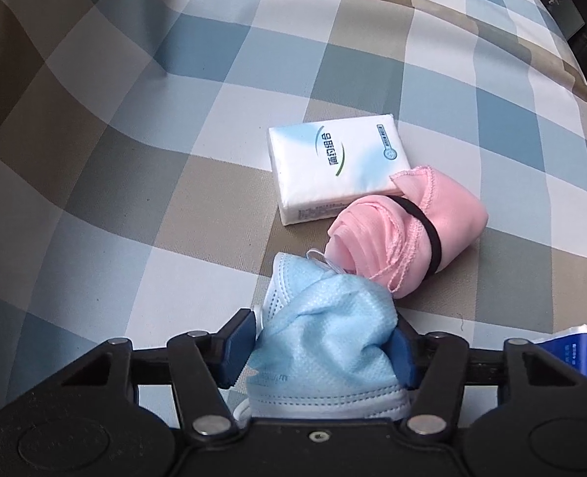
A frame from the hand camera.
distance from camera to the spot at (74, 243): 17.9 centimeters
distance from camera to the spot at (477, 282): 19.0 centimeters
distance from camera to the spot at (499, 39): 25.8 centimeters
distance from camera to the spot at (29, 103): 14.7 centimeters
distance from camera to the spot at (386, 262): 14.9 centimeters
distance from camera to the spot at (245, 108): 22.4 centimeters
